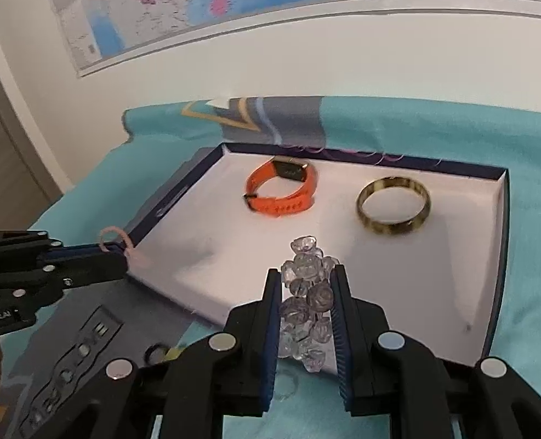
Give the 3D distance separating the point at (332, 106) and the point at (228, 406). 33.5 centimeters.
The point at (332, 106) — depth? 35.0 centimeters.
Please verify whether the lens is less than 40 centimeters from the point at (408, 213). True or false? True.
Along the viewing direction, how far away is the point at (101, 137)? 79.3 centimeters.
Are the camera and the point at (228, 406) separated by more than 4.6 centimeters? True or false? True.
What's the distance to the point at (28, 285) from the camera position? 13.8 centimeters.
